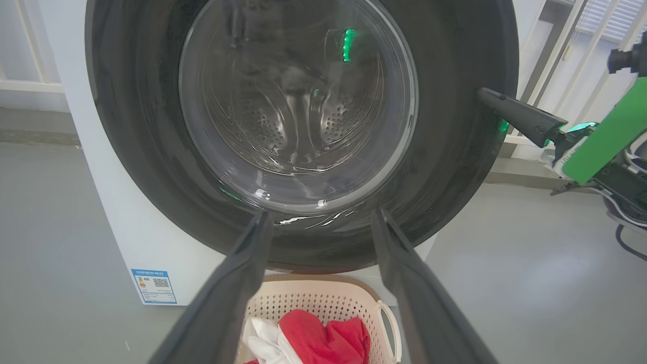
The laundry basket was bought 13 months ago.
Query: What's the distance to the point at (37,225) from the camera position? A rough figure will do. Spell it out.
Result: Sixty-eight centimetres.
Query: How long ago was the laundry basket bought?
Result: 13 months ago
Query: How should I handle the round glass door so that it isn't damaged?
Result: Move it gently by its rim and avoid knocking or scratching the glass.
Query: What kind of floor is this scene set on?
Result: The scene is set on a smooth, plain grey floor.
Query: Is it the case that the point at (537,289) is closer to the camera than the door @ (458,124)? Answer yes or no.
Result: No.
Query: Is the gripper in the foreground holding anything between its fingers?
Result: No, nothing is between its fingers.
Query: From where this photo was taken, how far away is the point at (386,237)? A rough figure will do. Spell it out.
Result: Eight centimetres.
